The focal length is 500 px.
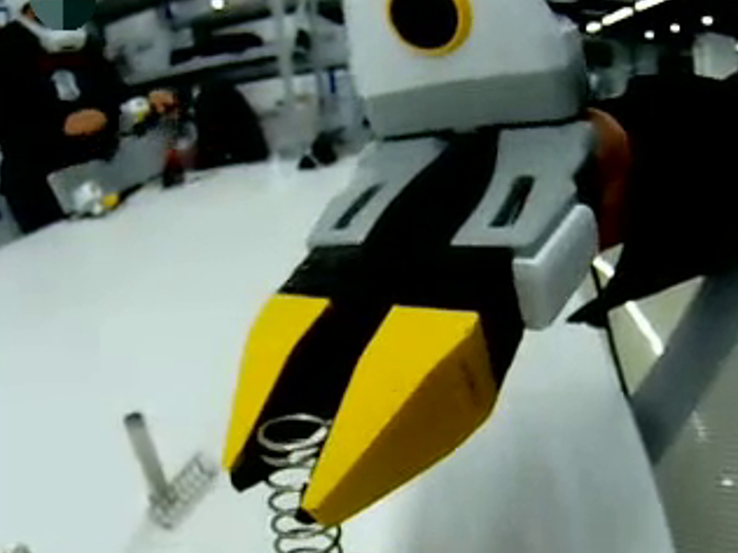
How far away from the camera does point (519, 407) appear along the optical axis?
30.8 centimetres

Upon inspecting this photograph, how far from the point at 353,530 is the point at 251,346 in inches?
5.89

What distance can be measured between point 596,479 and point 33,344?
530 mm

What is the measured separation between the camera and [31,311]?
0.541m

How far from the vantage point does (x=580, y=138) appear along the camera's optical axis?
135mm

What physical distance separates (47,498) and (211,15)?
4243 millimetres

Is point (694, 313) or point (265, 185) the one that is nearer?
point (694, 313)

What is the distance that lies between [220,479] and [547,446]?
19.3cm

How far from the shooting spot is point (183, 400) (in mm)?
336

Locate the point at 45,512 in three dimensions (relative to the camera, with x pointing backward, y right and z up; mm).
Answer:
(-220, -187, -136)

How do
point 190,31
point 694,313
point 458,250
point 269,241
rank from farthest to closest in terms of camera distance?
point 190,31, point 269,241, point 694,313, point 458,250

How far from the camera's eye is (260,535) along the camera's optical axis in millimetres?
216

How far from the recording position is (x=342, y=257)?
5.24 inches

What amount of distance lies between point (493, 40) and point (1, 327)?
2.053ft

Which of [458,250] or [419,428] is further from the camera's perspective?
[458,250]

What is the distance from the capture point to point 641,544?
0.190m

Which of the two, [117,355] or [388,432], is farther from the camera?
[117,355]

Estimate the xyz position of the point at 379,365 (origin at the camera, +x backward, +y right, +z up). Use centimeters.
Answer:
(-9.5, 0.2, -1.7)

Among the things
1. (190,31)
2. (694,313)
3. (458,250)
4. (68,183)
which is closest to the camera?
(458,250)

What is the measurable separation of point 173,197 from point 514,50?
1270mm

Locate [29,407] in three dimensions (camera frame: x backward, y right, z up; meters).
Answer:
(-0.326, -0.276, -0.102)

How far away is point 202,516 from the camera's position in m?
0.228

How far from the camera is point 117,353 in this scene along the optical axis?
0.411 m
